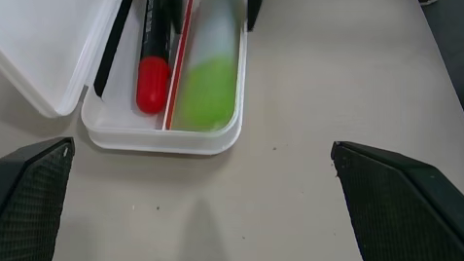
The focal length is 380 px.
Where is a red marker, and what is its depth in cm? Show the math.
Position in the image: (154, 69)
Edge pixels: (142, 43), (169, 46)
Span in pixels = sqrt((169 - 142)^2 + (46 - 43)^2) = 27 px
True span: about 1.7 cm
Distance = focal length * true span / span in pixels = 380 * 1.7 / 27 = 23.9 cm
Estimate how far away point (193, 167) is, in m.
0.196
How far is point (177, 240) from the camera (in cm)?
17.6
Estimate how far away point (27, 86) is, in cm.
17.6
